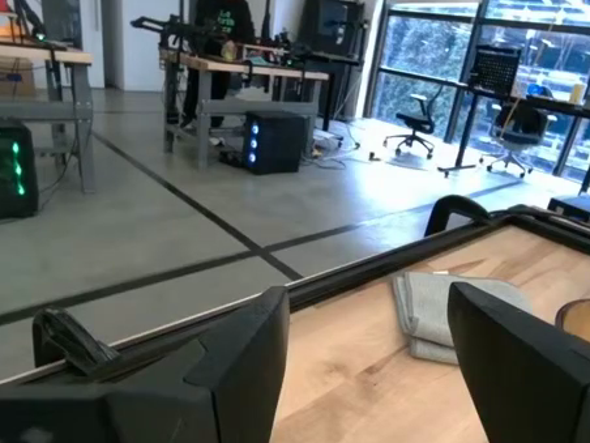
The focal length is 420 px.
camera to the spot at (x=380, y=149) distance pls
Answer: 478 centimeters.
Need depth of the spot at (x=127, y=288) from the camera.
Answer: 182 centimeters.
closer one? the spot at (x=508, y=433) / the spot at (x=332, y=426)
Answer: The spot at (x=508, y=433).
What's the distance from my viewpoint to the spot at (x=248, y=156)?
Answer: 346 centimeters.
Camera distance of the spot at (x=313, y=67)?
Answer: 390 centimeters.
